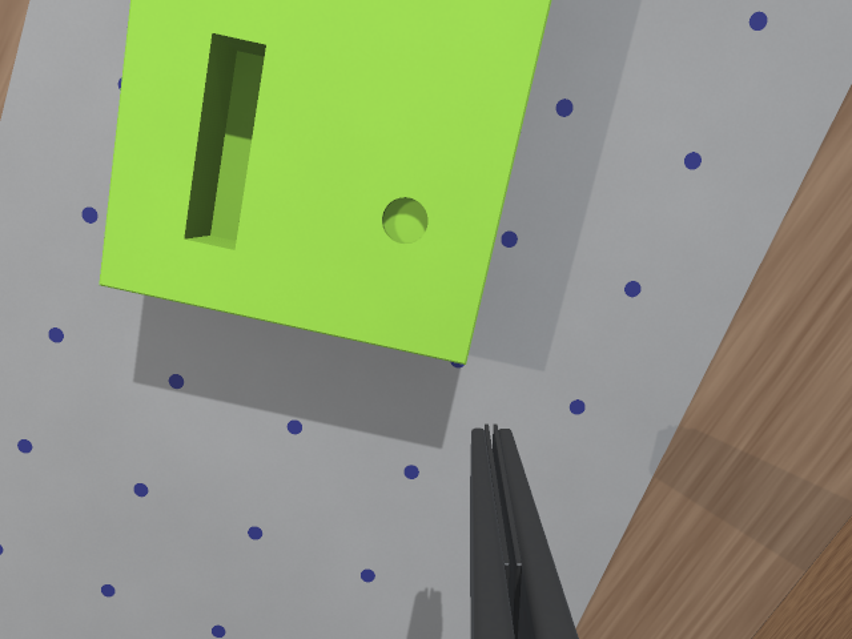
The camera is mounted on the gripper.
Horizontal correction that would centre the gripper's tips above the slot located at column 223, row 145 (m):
0.087
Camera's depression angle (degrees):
79
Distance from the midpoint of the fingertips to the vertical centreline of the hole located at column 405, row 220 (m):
0.049
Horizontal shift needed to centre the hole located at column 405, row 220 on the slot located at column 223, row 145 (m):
0.045
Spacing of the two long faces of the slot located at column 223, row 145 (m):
0.012
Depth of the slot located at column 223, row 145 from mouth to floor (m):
0.017
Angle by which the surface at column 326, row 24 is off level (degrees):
0
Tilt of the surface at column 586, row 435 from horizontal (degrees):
0
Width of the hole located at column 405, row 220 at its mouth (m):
0.011
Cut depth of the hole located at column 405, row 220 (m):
0.003
